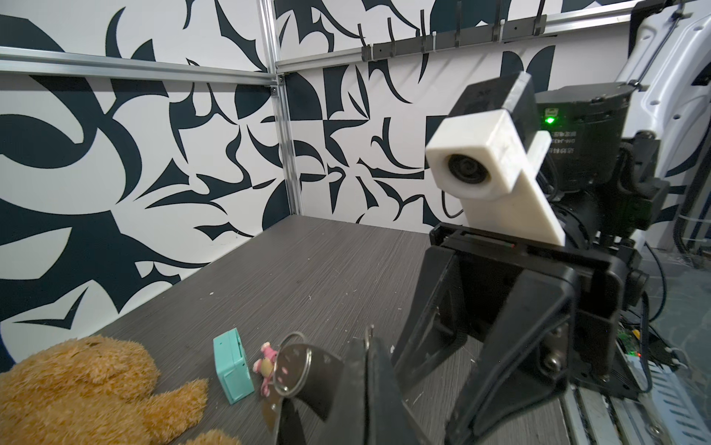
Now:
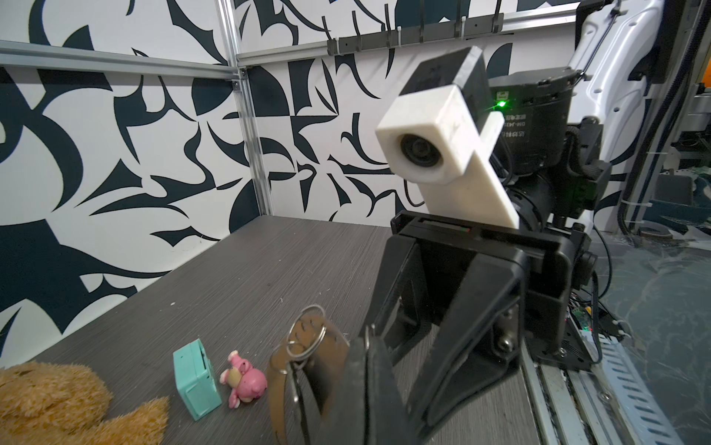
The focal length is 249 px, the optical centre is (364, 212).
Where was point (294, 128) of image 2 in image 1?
[326, 132]
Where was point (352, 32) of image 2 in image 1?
[387, 38]
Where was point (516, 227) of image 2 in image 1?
[562, 244]
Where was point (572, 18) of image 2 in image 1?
[625, 18]
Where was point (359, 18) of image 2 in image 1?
[394, 25]
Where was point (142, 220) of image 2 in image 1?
[187, 215]
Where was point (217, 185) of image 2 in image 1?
[253, 184]
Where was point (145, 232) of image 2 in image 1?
[189, 225]
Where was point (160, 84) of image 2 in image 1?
[208, 90]
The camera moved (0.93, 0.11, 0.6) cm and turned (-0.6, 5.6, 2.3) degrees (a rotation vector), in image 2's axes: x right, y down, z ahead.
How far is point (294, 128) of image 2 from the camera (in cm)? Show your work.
In image 1: (326, 132)
Lens distortion: small
With the camera's turn undone = (326, 132) rotated by (0.6, -5.6, -2.3) degrees = (297, 130)
Disparity in x = 297 - 294 = 3 px, too small to triangulate
Depth by eye ≈ 77.5 cm
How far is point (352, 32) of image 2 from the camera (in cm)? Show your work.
In image 1: (387, 38)
Lens distortion: small, but non-square pixels can throw off triangulation
Depth by eye ≈ 63.1 cm
